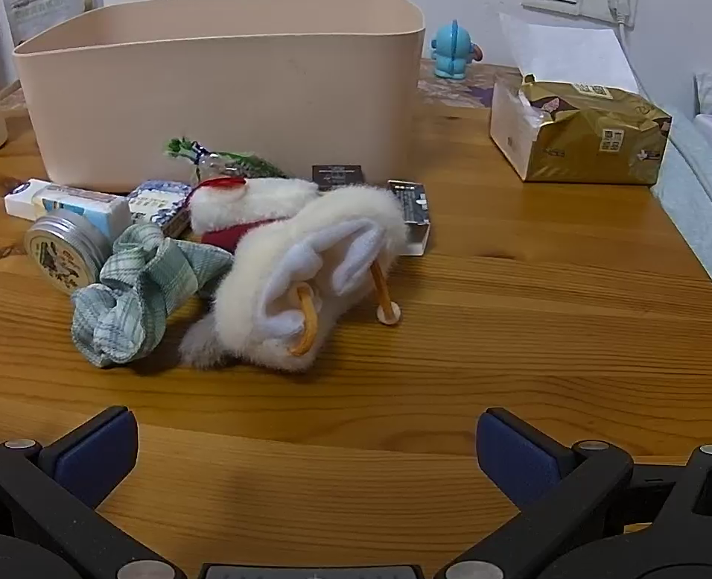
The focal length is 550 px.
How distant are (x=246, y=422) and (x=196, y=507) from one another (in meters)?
0.046

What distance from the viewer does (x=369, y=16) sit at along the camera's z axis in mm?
468

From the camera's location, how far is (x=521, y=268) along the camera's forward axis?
13.04 inches

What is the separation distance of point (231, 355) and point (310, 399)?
4.0 centimetres

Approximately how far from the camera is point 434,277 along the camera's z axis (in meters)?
0.319

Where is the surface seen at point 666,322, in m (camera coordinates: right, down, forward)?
(0.185, 0.019, 0.294)

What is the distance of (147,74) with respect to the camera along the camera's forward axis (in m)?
0.311

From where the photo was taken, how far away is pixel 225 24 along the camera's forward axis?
1.559 feet

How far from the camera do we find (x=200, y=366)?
257mm

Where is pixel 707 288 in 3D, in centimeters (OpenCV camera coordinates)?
(23.8, -0.1, 32.3)

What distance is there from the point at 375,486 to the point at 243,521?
0.175 ft

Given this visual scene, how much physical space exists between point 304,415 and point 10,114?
569 millimetres

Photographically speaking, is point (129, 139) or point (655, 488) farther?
point (129, 139)

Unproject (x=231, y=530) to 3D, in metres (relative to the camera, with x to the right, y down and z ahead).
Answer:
(-0.045, 0.090, 0.191)

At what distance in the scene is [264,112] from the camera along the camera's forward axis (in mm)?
333

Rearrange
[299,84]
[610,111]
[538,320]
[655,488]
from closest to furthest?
[655,488]
[538,320]
[299,84]
[610,111]

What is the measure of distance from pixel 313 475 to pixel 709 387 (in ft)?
0.695

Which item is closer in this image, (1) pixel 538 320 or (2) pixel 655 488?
(2) pixel 655 488

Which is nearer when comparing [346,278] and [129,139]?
[346,278]

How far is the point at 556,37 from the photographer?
0.449 metres

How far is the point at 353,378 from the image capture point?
10.11 inches

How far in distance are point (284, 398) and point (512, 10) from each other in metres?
0.647

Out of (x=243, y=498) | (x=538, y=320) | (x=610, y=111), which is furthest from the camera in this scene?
(x=610, y=111)
